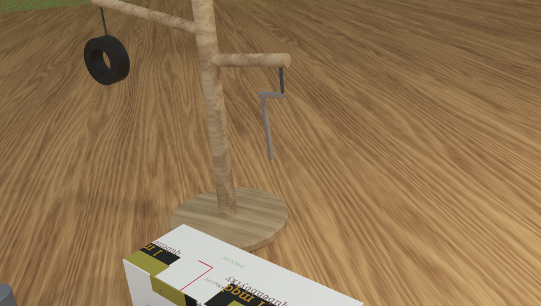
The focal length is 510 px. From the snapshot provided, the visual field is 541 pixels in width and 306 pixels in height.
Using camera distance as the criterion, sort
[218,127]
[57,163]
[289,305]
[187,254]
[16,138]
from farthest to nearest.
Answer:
[16,138] → [57,163] → [218,127] → [187,254] → [289,305]

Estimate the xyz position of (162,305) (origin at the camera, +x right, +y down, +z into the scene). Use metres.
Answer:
(-0.091, 0.128, 0.425)

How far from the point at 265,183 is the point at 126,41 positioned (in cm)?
131.5

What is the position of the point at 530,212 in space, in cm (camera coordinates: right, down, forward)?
(30.6, 7.0, 59.6)

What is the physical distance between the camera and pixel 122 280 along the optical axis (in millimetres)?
534

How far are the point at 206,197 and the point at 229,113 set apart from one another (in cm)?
37.7

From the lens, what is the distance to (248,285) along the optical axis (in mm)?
396

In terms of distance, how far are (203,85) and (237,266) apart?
0.21m

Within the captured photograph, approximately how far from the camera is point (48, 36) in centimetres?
209.9

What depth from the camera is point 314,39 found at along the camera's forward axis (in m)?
1.62

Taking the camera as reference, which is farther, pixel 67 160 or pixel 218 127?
pixel 67 160

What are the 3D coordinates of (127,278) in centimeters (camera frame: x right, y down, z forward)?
(-12.7, 11.2, 45.0)

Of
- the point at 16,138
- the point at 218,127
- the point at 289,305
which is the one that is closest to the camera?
the point at 289,305

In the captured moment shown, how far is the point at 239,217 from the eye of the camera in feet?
2.00

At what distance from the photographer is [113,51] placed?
59.0cm

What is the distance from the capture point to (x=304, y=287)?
1.280 feet

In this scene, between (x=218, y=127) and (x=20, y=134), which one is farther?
(x=20, y=134)

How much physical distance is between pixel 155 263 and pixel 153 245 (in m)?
0.03

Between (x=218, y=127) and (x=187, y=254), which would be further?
(x=218, y=127)

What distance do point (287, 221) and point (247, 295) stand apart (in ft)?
0.73

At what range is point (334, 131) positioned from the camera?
0.88m

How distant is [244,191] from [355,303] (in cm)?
32.0

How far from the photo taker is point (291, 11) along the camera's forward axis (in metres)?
2.22
